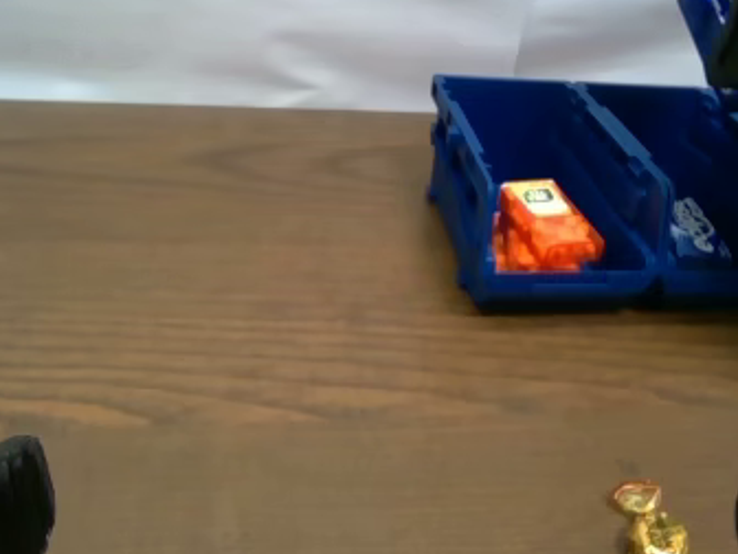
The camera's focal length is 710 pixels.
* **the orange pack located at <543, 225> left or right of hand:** right
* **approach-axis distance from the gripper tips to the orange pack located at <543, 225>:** 0.290 m
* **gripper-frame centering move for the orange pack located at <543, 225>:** right: 0.073 m, then down: 0.105 m
